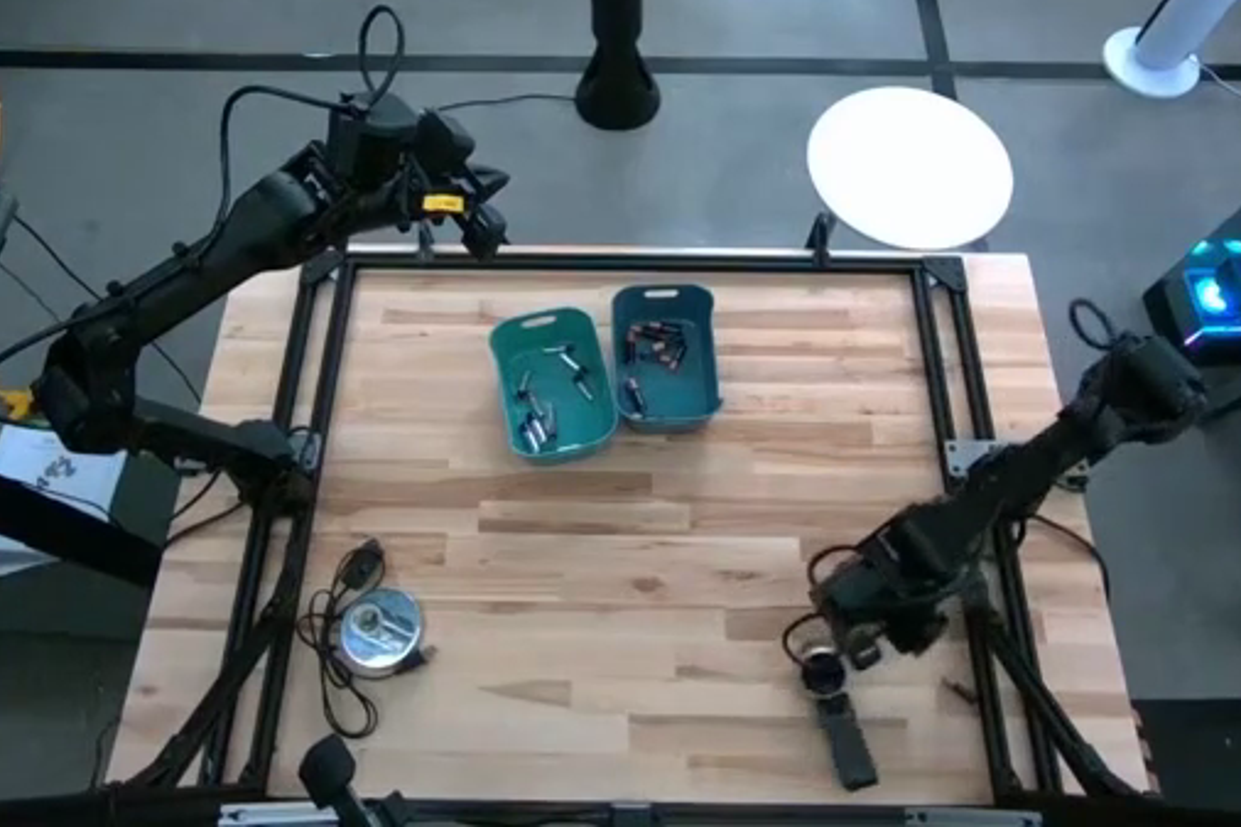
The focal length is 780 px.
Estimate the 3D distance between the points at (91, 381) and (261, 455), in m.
0.263
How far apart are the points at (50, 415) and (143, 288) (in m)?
0.140
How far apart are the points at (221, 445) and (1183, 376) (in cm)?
93.0
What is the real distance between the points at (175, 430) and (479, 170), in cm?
40.7
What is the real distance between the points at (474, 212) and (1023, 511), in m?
0.702
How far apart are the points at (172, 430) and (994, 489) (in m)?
0.784
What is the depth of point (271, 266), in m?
0.697
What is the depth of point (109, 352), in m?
0.639
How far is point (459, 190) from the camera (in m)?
0.799
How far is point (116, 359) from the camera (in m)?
0.650
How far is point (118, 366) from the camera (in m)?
0.657
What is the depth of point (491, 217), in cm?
77.7
